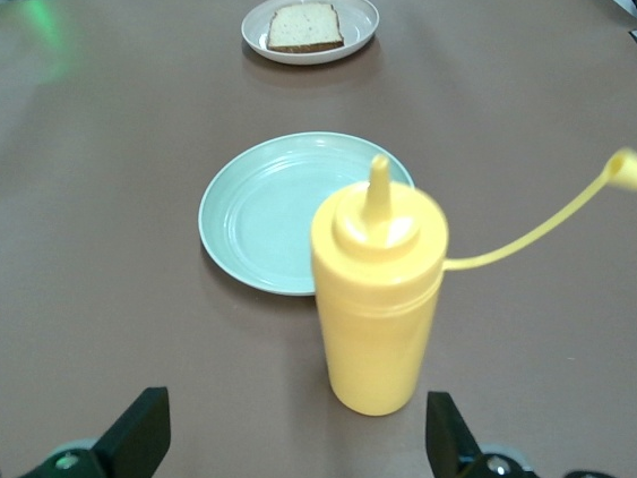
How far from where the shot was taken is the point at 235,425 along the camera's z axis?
1.001 ft

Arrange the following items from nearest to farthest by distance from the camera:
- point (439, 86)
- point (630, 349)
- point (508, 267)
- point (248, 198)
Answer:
1. point (630, 349)
2. point (508, 267)
3. point (248, 198)
4. point (439, 86)

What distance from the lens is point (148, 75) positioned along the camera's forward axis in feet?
2.038

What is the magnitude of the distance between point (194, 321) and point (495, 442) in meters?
0.241

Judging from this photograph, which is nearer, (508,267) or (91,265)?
(508,267)

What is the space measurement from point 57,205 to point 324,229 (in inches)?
15.37

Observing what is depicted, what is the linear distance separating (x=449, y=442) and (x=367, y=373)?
0.417 ft

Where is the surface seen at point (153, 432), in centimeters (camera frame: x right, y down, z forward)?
(-5.2, 6.1, 13.8)

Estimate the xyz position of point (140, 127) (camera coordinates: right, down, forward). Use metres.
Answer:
(-0.218, -0.137, 0.542)

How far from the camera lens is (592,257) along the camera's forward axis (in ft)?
1.199

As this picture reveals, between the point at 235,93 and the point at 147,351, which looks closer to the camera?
the point at 147,351

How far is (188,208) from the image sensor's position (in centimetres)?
44.5

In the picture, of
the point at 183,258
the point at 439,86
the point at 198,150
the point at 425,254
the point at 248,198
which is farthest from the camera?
the point at 439,86

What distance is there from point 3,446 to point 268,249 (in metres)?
0.238

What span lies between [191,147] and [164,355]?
0.840 ft

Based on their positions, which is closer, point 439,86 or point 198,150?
point 198,150

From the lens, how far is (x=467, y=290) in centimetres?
35.7

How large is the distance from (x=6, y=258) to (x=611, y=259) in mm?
551

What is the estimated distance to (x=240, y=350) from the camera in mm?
341

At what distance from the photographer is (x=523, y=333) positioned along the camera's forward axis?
32.9 centimetres

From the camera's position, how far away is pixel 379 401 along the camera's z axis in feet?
0.905

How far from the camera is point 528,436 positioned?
0.282 m

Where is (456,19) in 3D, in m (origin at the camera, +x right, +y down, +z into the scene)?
(0.209, -0.332, 0.656)
